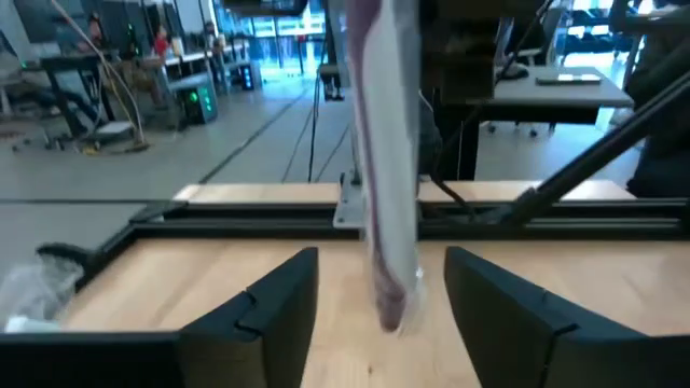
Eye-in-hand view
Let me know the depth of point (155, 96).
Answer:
About 13.3 feet.
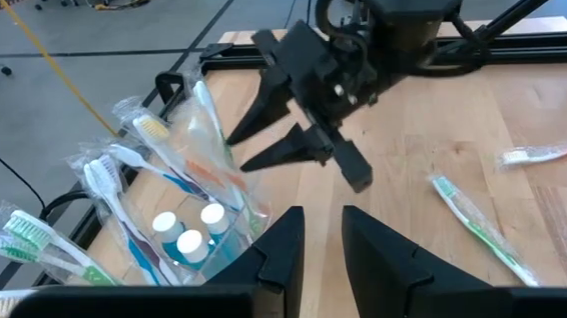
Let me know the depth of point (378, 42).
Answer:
About 0.9 feet.
